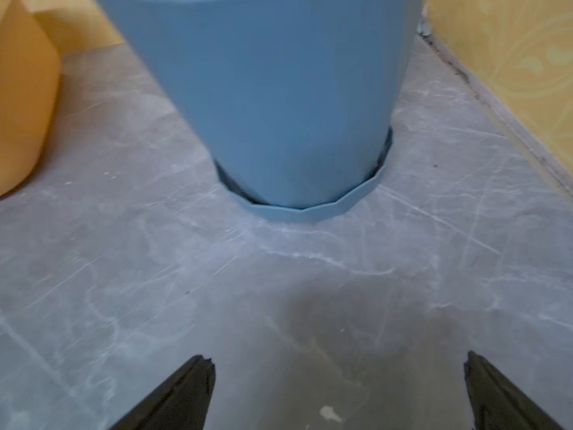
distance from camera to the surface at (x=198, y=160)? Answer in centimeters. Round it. around 24 centimeters
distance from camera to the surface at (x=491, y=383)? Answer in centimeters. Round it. around 7 centimeters
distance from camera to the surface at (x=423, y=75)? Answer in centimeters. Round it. around 26 centimeters
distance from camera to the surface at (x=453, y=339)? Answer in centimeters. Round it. around 13 centimeters
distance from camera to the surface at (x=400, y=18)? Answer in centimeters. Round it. around 9 centimeters
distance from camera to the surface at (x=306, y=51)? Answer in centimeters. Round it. around 9 centimeters
